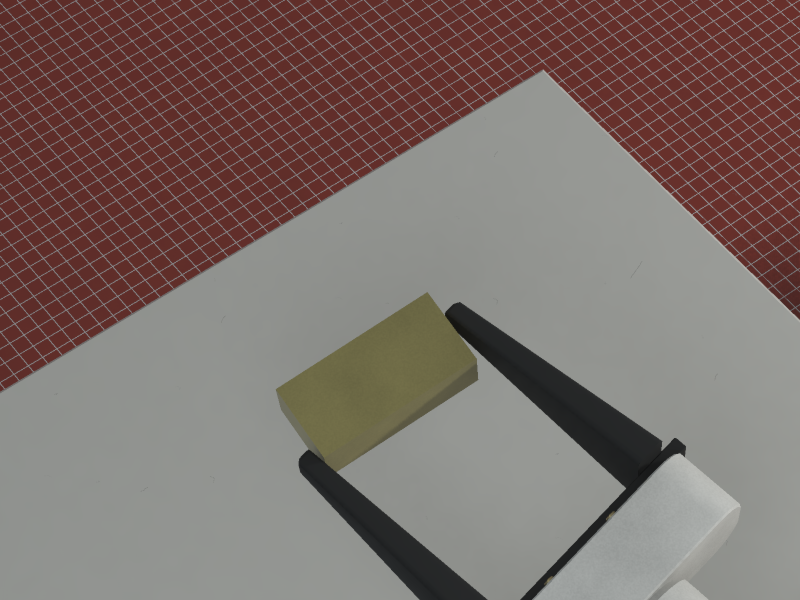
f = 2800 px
### Is distance camera to the block at (378,383) smaller than 200 cm? Return JSON.
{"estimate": true}

### Pixel (126,484) to the block at (378,383), how far? (in cm) Return JSON.
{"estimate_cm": 19.7}

### Camera distance of pixel (598,524)? (in cm) Return JSON.
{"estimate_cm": 105.3}

### Pixel (457,338) and pixel (733,62): which is further from the camera? Return JSON.
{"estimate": "pixel (733,62)"}

### Depth-wise, which is further back, pixel (506,157) or pixel (568,411)? Return JSON.
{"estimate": "pixel (506,157)"}

### Please tell me the depth of pixel (175,332) as seen from the camera. (in cm) Return JSON.
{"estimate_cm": 127.5}

### Estimate the camera's range to pixel (126,484). (in cm) Return JSON.
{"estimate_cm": 122.8}

